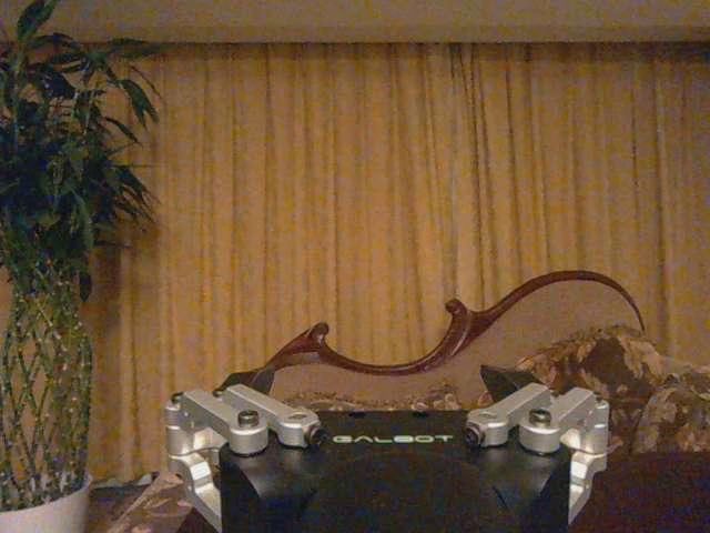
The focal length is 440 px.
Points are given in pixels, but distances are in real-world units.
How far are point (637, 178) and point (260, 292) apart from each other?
2177mm

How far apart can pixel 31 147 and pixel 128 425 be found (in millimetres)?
1427

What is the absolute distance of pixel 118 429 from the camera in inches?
87.65

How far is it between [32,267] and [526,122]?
240.7 centimetres

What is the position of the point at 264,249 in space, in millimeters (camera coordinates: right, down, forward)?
(-487, -118, 2309)

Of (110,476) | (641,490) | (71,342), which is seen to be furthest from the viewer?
(110,476)

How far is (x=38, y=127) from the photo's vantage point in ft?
4.92

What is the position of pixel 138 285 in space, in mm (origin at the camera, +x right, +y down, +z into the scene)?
(-1134, 75, 2255)

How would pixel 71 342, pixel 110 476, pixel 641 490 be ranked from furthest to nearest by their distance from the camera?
pixel 110 476 → pixel 71 342 → pixel 641 490

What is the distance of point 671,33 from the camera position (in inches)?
90.67

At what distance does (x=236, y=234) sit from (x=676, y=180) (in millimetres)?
2450

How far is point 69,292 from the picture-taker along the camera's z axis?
165.4cm

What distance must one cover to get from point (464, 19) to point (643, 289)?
5.692 feet

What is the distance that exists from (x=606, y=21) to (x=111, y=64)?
253.3cm

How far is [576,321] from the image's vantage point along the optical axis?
1752 mm

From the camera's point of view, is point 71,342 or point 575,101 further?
point 575,101

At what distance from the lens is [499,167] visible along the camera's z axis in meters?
2.38

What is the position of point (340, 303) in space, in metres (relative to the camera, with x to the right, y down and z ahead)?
(-0.089, 0.170, 2.323)

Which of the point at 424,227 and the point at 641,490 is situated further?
the point at 424,227

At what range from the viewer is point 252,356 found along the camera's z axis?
2.31 metres

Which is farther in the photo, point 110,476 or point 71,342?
point 110,476

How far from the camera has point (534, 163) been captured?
7.868 ft

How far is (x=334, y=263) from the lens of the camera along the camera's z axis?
232.3 centimetres
